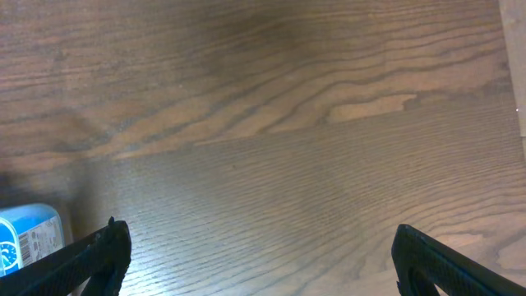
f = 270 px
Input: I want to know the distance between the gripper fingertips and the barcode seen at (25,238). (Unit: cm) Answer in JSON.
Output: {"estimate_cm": 20.4}
